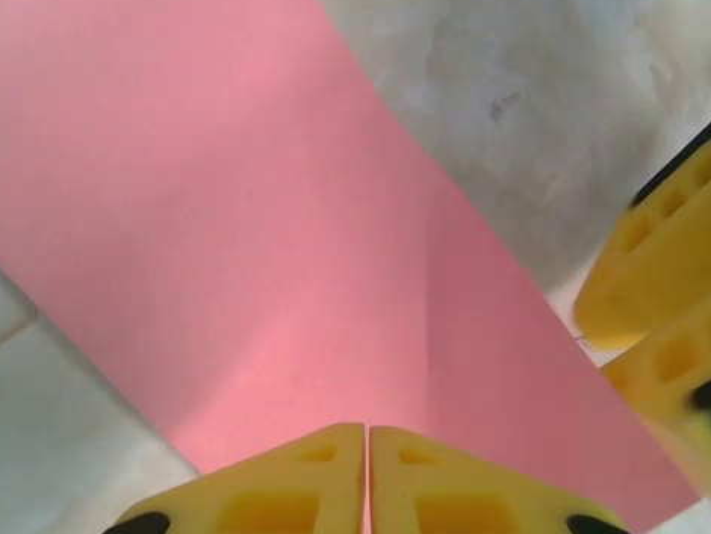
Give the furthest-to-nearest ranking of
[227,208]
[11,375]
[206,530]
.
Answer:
[227,208]
[11,375]
[206,530]

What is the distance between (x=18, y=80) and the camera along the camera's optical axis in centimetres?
12.6

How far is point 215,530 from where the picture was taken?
0.215 feet

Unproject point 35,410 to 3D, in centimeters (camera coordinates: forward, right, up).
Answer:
(12.6, -6.7, -3.0)

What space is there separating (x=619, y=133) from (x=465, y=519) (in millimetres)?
167

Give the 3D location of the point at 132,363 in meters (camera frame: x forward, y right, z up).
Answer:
(0.134, -0.049, -0.021)

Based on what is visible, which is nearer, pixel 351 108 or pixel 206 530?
pixel 206 530

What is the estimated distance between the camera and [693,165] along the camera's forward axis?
134mm

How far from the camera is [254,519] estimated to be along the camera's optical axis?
0.075 metres

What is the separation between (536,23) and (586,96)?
30 mm

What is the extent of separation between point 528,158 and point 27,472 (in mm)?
155

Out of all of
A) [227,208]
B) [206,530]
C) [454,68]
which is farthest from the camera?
[454,68]

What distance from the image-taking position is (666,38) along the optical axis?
0.214 m

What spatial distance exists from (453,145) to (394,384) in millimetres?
70

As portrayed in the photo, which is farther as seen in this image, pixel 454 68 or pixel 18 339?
pixel 454 68

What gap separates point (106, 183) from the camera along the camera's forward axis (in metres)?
0.133

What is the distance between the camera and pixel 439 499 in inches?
2.87

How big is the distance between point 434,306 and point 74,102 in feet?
0.338

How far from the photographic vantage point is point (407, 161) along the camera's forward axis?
0.166 metres

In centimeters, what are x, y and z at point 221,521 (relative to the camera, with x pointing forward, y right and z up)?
(6.8, -1.5, -2.8)

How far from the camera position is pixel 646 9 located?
0.691ft

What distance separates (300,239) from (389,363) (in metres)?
0.041
